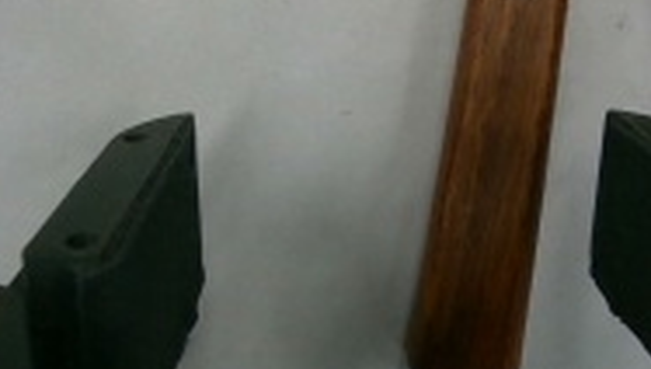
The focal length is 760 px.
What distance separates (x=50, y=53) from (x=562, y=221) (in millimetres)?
84

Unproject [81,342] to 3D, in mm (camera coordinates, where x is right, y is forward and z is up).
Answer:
(-20, 65, -13)

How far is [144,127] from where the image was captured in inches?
3.57

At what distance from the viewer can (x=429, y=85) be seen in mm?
119

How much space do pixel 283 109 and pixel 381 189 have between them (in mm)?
20

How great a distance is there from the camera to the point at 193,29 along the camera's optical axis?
0.380ft

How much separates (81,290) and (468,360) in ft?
0.215

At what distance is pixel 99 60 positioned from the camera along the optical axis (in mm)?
116

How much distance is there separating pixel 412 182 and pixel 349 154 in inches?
0.43

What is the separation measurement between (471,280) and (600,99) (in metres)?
0.037

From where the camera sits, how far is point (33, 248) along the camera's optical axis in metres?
0.067

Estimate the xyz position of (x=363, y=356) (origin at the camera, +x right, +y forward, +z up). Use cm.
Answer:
(0.6, 12.2, -2.7)

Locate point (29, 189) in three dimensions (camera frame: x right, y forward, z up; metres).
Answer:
(-0.045, 0.117, -0.001)

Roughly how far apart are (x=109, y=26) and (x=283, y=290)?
4.9cm

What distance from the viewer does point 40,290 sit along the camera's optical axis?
66 millimetres

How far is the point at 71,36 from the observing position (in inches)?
4.53

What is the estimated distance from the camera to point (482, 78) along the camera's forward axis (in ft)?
0.357

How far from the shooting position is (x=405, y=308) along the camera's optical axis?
0.399 ft
